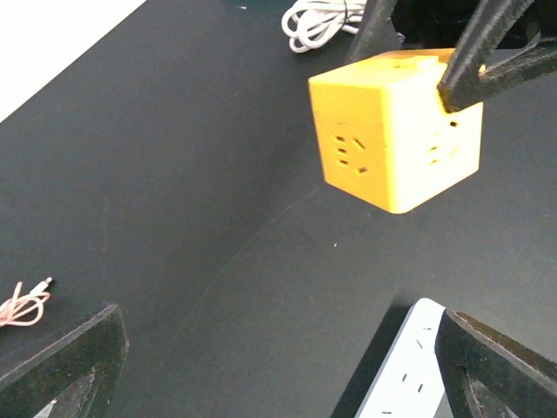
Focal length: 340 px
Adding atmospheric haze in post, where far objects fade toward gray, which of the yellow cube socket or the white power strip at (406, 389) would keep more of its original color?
The yellow cube socket

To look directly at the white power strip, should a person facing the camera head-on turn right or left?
Left

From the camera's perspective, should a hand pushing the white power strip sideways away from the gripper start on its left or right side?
Left

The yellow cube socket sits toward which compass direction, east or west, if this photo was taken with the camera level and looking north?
East

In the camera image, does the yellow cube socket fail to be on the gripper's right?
No

